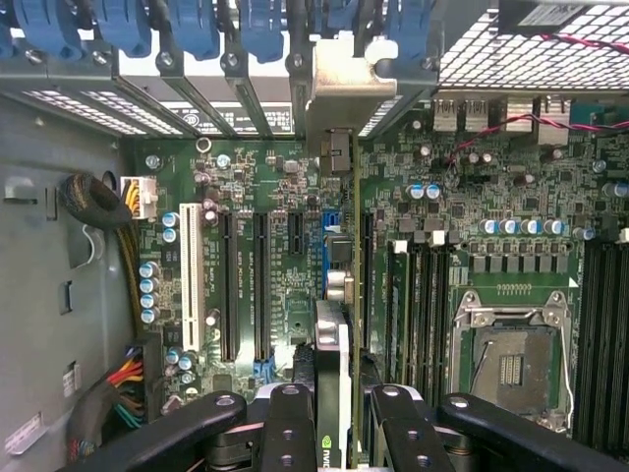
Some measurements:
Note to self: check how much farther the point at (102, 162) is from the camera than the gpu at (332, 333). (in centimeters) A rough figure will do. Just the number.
7

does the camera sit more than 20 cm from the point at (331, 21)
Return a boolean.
false

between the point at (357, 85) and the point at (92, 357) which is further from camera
point at (92, 357)

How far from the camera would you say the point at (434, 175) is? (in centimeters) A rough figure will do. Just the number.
23

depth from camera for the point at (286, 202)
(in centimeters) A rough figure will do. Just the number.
23

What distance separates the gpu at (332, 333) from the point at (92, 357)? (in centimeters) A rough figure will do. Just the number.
14

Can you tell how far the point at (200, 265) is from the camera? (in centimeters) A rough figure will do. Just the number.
23

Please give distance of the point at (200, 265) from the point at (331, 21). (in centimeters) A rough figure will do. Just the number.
16

